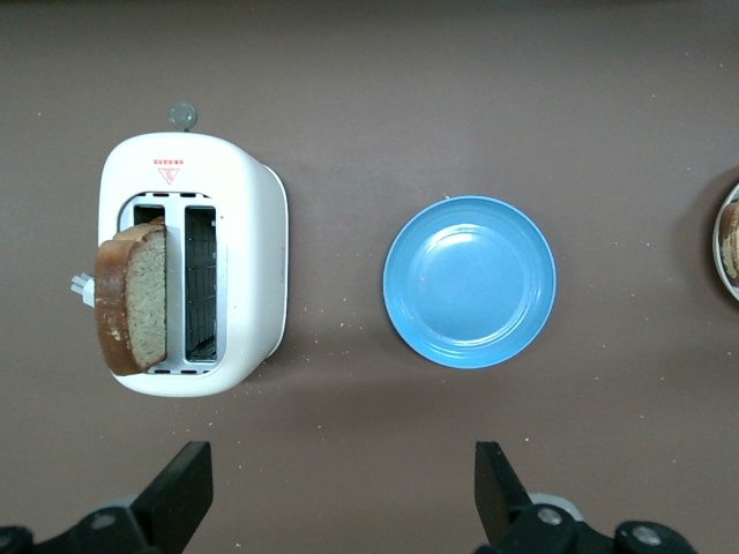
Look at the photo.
Q: Distance of the blue plate at [470, 276] from the gripper fingertips in centimeters? Number only.
A: 39
Q: What's the lateral misalignment of the slice at [132, 260] relative to the jaws in centimeters? Number only. Count left as positive.
A: 16
Q: How far does the TCP still need to travel forward to reach the level of the slice at [132, 260] in centimeters? Number only.
A: 15
